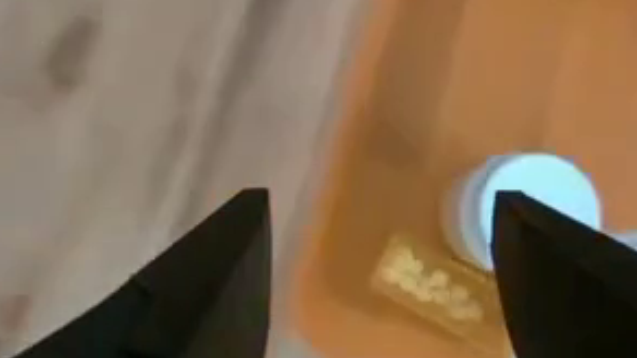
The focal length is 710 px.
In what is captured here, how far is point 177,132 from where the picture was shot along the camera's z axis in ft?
0.935

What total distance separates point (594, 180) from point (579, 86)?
38 millimetres

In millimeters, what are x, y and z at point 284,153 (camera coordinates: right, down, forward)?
(-13, -11, 283)

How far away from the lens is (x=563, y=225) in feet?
0.303

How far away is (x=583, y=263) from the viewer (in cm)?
8.0

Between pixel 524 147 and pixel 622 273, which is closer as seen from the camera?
pixel 622 273

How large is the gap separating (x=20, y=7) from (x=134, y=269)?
0.391 ft

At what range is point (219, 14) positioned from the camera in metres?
0.289

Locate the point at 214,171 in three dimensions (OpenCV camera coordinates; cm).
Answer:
(-4.1, -0.4, 28.3)

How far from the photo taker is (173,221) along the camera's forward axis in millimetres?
282

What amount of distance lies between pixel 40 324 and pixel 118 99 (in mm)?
91

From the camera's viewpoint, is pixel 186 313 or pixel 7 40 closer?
pixel 186 313

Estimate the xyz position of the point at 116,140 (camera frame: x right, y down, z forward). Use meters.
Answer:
(-0.081, -0.016, 0.285)

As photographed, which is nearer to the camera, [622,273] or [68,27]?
[622,273]

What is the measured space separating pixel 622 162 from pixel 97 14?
22.1 centimetres

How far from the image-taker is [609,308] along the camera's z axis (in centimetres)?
7.3

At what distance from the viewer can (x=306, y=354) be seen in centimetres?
27.6

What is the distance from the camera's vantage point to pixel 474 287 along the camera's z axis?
27.7 cm

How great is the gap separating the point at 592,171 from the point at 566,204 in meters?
0.082

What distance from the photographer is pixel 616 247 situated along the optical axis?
85mm

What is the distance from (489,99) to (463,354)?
99mm
